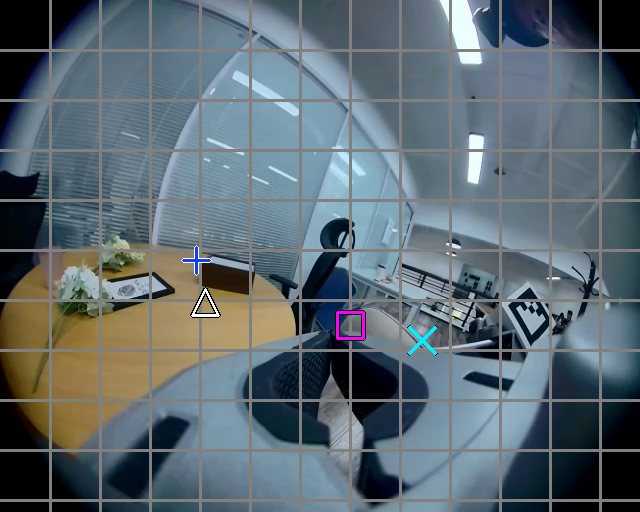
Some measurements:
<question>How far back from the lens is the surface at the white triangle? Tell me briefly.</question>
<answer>About 15.4in.</answer>
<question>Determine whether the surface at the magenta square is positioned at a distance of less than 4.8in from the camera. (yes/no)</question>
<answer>No</answer>
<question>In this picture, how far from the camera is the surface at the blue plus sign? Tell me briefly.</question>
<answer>That's 25.4in.</answer>
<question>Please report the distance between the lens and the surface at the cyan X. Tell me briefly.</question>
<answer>I'd say 73.6in.</answer>
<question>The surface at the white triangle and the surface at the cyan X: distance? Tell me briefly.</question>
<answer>Approximately 103.5in.</answer>
